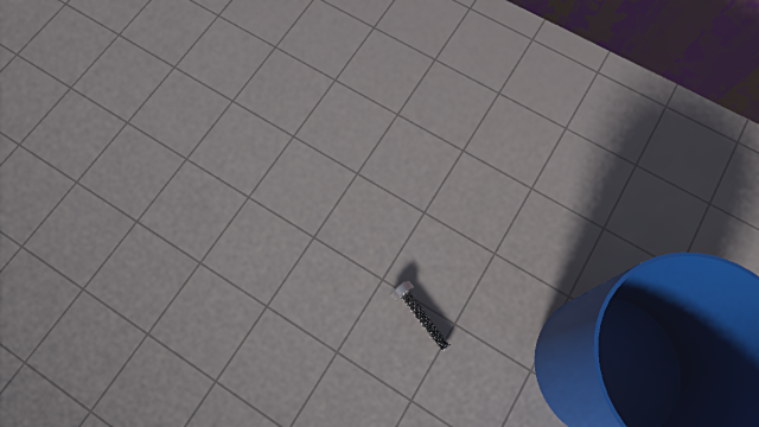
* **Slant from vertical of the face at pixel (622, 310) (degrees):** 90
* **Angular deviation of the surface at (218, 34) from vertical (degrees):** 90
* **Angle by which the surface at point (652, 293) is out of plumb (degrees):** 2
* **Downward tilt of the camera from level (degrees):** 72
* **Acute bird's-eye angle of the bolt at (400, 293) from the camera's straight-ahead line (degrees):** 36
